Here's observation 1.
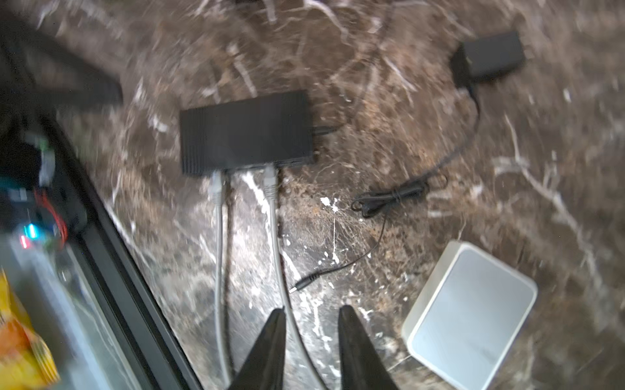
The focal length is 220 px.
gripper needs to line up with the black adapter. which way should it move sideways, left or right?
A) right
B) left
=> A
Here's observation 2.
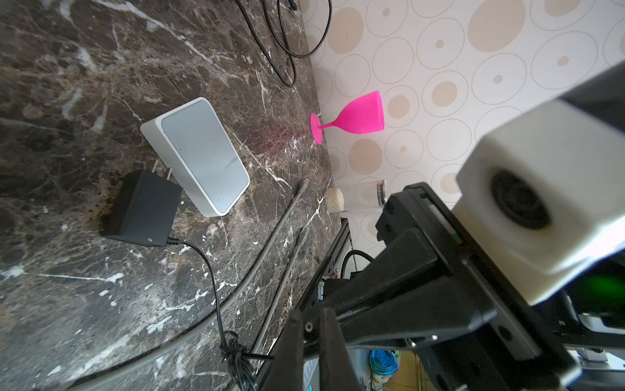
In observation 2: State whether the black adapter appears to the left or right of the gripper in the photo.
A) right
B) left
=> B
